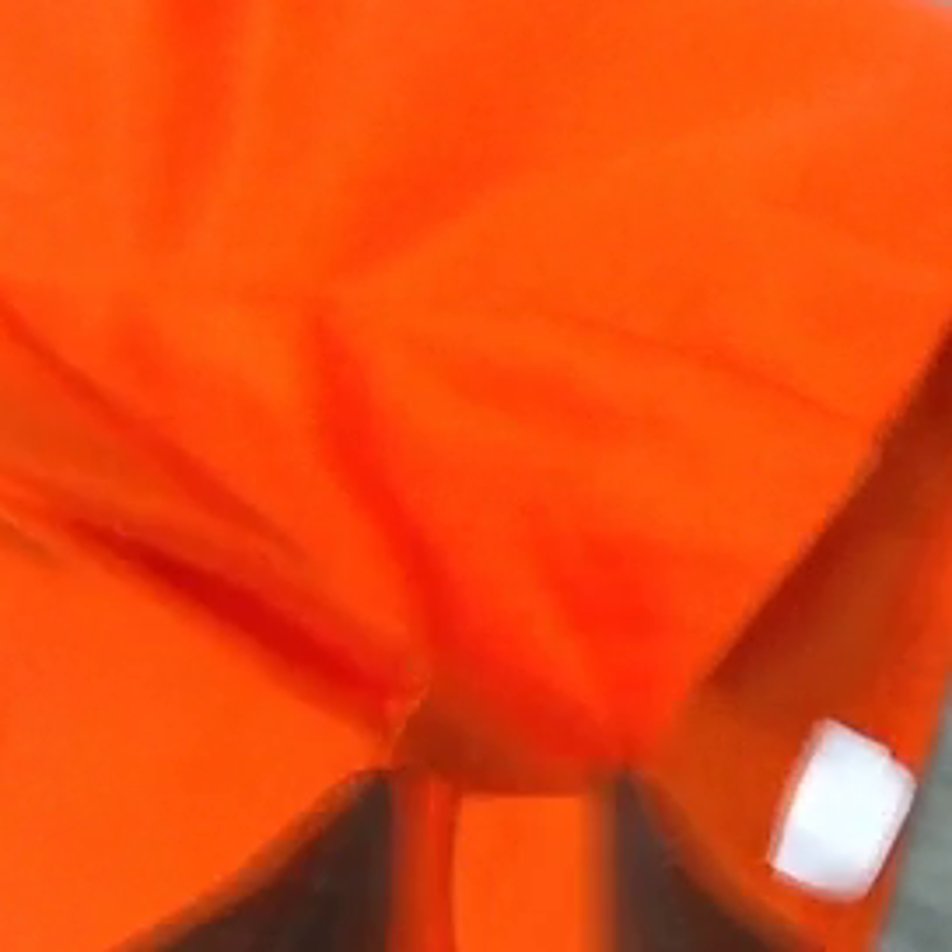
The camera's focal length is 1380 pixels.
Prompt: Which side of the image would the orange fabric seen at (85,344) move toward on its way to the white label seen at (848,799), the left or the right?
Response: right

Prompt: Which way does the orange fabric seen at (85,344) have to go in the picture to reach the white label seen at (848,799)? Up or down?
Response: down

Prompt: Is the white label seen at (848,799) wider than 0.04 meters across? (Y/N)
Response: N

